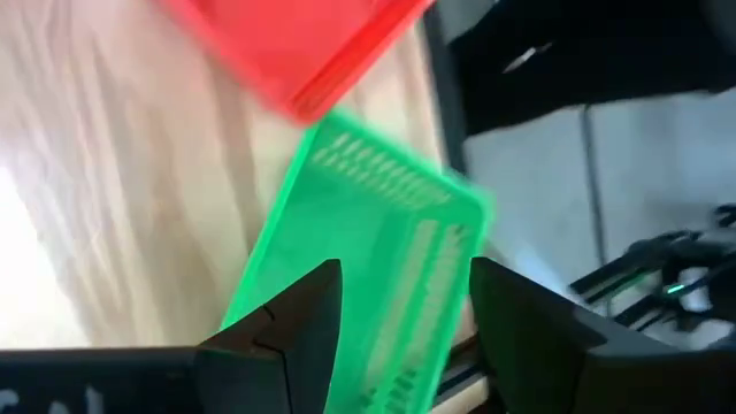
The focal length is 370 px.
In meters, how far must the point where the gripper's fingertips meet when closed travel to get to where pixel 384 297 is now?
0.147

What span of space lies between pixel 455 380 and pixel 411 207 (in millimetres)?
137

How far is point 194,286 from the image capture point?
0.201m

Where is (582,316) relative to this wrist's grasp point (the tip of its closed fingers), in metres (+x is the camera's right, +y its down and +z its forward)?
(0.029, 0.001, -0.041)

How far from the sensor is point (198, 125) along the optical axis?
0.651 ft

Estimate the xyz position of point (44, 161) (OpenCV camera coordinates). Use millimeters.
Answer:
(-149, -22, 168)

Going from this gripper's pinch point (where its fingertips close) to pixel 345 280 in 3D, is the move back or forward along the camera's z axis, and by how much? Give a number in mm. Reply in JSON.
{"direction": "forward", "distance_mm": 128}

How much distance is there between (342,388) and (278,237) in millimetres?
106

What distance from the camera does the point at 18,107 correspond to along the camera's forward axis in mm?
164

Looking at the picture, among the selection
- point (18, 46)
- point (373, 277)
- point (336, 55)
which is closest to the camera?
point (18, 46)

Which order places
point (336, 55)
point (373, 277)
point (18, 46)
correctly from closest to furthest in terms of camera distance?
point (18, 46), point (336, 55), point (373, 277)

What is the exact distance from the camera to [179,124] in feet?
0.637

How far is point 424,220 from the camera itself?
0.849 ft

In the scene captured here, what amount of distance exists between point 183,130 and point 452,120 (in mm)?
184

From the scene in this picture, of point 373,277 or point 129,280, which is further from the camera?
point 373,277

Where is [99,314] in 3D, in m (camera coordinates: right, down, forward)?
(-0.133, 0.051, 0.180)

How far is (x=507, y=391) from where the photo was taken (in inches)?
3.29

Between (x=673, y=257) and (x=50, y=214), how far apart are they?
506 millimetres

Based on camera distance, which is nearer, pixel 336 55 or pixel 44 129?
pixel 44 129

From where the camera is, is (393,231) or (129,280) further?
(393,231)

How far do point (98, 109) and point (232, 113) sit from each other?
62mm

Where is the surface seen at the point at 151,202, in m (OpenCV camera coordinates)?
(-0.113, -0.004, 0.189)

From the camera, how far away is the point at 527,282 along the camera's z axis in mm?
87

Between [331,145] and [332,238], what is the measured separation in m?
0.059

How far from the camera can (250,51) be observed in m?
0.204

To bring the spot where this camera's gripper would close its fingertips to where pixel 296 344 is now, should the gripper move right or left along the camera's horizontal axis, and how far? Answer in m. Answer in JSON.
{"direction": "left", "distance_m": 0.023}

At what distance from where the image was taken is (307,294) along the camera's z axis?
0.080 m
